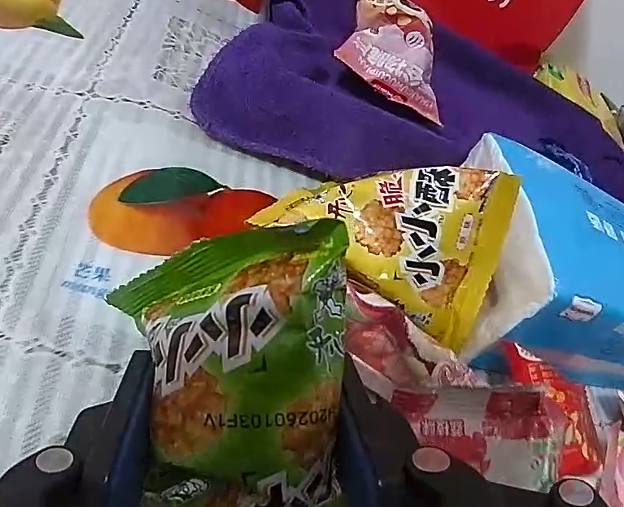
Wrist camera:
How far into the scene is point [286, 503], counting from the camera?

0.089 m.

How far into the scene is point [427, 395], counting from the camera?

0.129 m.

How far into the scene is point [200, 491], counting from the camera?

0.090 m.

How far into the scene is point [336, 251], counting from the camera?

0.097 m.

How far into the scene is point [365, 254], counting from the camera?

0.167 m.

